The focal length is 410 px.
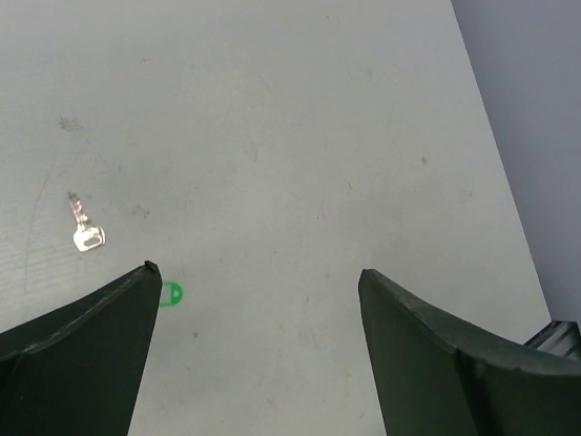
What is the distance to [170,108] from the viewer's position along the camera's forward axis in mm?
414

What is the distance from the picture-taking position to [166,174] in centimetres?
40.1

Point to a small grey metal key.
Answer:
(85, 229)

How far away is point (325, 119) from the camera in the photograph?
0.52 m

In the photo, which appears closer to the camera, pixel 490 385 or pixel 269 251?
pixel 490 385

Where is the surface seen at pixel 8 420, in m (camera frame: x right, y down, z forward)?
(-0.046, 0.033, 0.064)

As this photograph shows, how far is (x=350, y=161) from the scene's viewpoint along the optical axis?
1.725 ft

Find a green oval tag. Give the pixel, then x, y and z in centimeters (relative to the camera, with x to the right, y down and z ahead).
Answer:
[173, 294], at (-11.0, 7.3, 38.5)

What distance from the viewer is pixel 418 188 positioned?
0.58 metres

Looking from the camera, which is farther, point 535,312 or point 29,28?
point 535,312

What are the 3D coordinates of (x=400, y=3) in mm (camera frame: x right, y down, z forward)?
(165, -321, 630)

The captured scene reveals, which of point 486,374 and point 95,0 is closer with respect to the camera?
point 486,374

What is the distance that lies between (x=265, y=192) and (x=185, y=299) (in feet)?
0.47

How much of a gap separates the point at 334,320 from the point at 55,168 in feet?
1.07

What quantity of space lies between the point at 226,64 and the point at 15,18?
0.20 meters

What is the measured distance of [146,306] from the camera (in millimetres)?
135

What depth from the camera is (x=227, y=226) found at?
42.5 cm

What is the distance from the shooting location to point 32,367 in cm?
7.0

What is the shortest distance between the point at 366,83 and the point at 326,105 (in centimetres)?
8.3
